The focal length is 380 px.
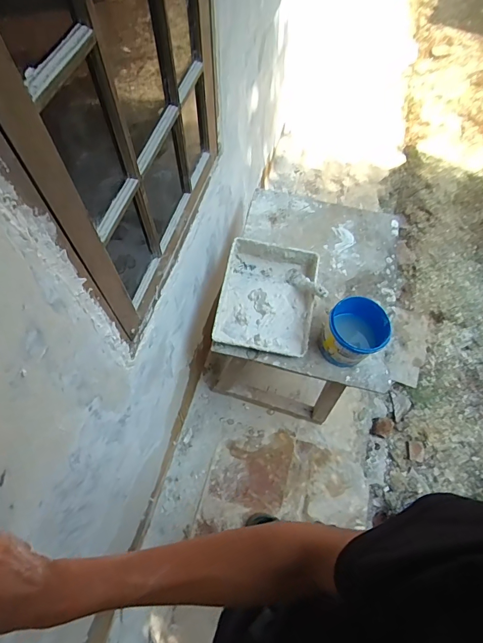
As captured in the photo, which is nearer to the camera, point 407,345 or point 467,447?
point 467,447

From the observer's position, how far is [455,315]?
2017 millimetres

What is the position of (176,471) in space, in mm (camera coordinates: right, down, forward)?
(-250, 578, 1452)

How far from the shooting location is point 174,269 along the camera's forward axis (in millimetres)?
959

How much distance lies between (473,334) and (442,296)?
0.26 meters

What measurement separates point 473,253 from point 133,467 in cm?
223.1

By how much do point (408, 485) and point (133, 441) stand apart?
4.068 ft

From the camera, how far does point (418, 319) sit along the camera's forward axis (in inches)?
79.40

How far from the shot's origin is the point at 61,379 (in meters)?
0.57

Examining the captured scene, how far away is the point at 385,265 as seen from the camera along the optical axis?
1.31 metres

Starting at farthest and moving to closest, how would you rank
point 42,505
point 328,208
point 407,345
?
point 407,345 > point 328,208 > point 42,505

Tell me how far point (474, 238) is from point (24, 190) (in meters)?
2.62

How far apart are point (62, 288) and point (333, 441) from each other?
1.31 m

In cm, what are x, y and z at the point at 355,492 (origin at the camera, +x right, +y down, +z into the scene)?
(44.0, 66.1, 145.8)

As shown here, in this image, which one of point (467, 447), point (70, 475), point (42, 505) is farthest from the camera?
point (467, 447)

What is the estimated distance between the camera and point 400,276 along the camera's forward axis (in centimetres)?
218.7

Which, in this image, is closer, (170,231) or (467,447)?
(170,231)

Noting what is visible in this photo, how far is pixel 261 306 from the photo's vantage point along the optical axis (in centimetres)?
116.2

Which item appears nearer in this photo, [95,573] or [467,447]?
[95,573]

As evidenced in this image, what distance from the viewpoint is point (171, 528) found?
1377 millimetres

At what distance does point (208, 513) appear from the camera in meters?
1.41

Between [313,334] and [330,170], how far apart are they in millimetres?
1544

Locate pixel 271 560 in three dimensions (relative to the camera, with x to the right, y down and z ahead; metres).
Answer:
(0.028, 0.230, 0.362)
